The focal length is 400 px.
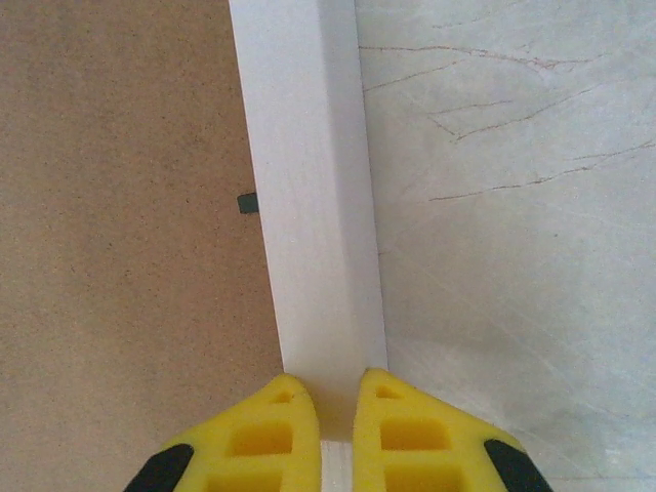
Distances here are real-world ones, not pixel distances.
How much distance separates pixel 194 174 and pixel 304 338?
0.200 ft

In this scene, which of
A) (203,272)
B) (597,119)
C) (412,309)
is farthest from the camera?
(203,272)

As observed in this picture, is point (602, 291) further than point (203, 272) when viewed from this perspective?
No

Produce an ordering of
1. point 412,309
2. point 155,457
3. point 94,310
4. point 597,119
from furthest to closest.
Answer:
point 94,310 → point 412,309 → point 597,119 → point 155,457

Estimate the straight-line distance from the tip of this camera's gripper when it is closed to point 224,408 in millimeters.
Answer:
59

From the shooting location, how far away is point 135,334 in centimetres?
14.3

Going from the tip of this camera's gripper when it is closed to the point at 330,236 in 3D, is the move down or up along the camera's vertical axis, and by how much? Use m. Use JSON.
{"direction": "up", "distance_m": 0.037}

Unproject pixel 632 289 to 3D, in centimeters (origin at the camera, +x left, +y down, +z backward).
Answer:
(-6.7, 0.9, -8.6)

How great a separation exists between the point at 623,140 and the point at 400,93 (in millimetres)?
47

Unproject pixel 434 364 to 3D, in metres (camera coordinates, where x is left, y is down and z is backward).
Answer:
(-0.029, 0.031, -0.106)

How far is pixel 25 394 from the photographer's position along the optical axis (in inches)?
6.93

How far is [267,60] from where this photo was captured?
80 millimetres

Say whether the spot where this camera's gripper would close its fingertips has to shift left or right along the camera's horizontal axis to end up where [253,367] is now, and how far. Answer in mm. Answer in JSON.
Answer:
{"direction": "left", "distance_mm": 24}

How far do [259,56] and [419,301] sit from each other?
2.70 inches

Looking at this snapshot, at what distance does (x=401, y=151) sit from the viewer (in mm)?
97

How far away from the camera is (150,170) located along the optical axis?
0.12m

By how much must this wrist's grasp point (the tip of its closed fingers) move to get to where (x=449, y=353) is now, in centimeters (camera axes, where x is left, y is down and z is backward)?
(-3.1, -0.8, -1.1)

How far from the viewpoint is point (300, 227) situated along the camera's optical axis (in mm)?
85

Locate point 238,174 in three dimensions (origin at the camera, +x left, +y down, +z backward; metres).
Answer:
(0.024, -0.021, -0.114)

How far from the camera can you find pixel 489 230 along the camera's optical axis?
94 millimetres

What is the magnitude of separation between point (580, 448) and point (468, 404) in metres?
0.03

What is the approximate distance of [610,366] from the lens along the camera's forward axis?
0.09 metres

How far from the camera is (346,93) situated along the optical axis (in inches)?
3.41

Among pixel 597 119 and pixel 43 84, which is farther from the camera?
pixel 43 84

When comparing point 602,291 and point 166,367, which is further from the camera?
point 166,367

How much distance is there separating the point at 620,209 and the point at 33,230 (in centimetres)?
18.3
